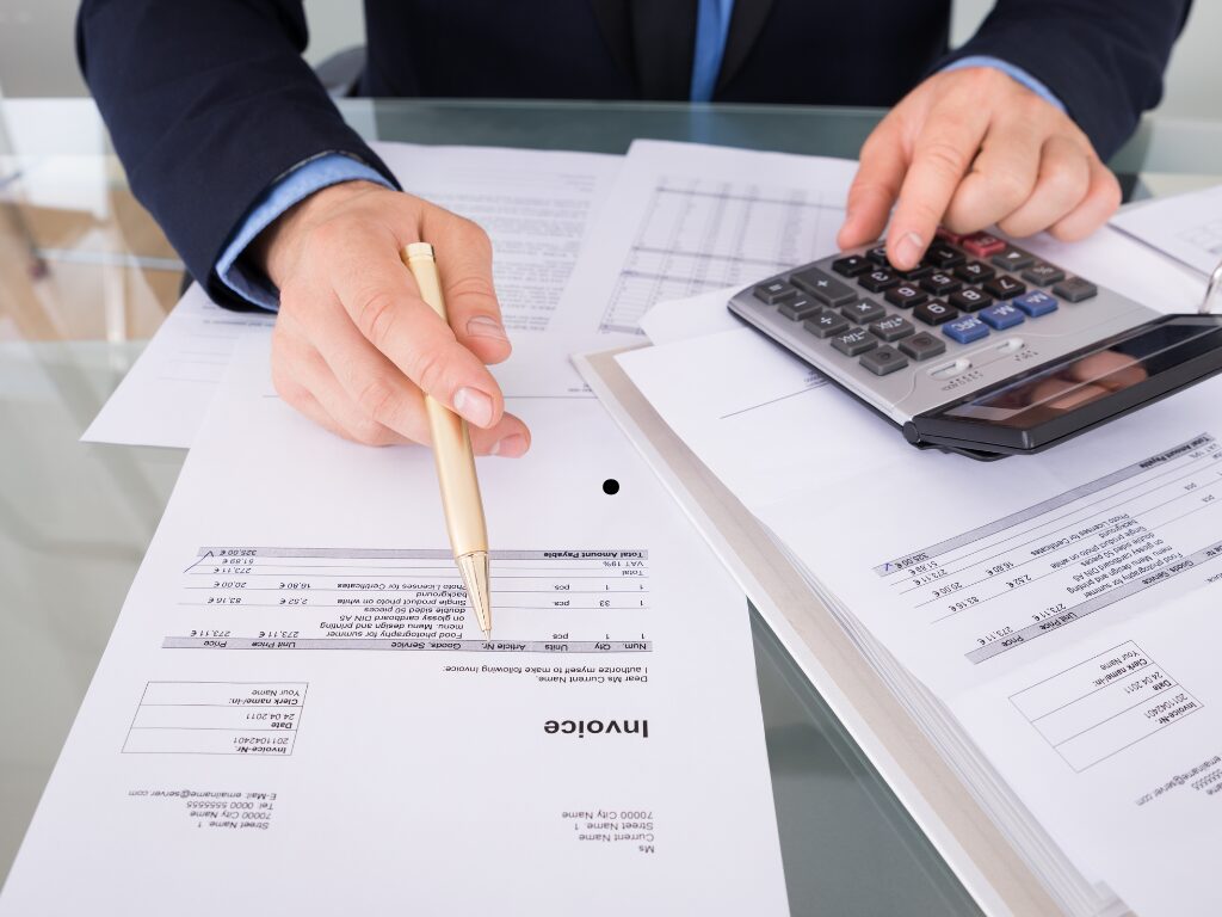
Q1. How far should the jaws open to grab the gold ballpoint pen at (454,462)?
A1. 0.010 m

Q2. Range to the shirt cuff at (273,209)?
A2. 0.507 m

